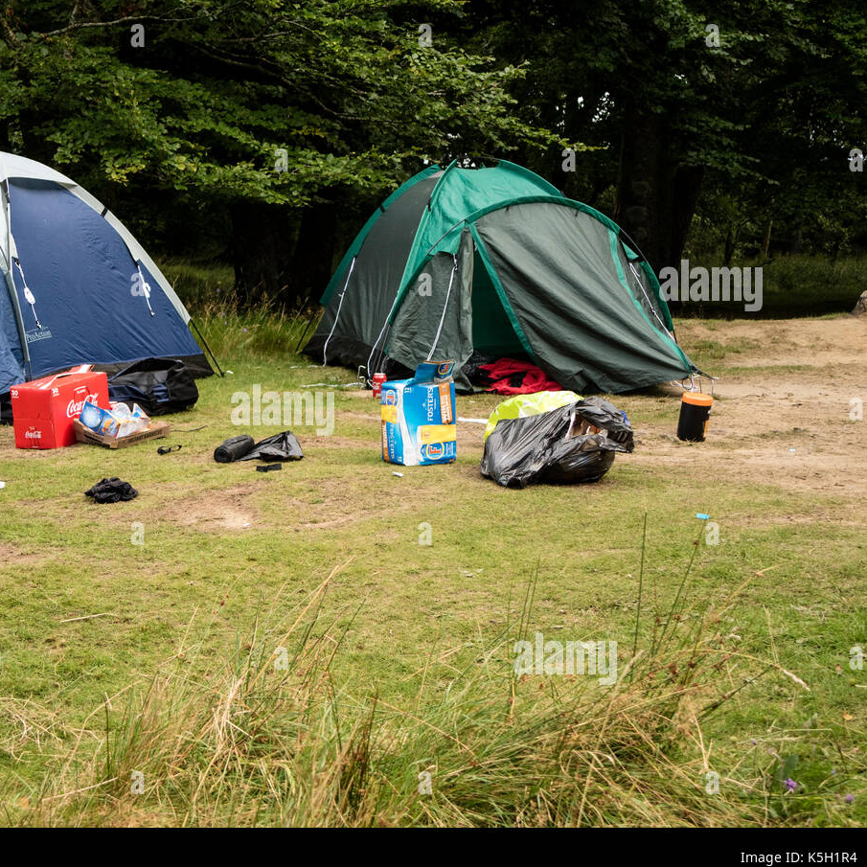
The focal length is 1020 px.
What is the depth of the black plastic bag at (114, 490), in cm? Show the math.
Opposite edges: (85, 494), (136, 490)
True size ≈ 32.3 cm
Size in the image = √((136 − 85)² + (494 − 490)²) = 51 px
Distance = focal length × true size / size in the image = 1020 × 32.3 / 51 = 646.0 cm
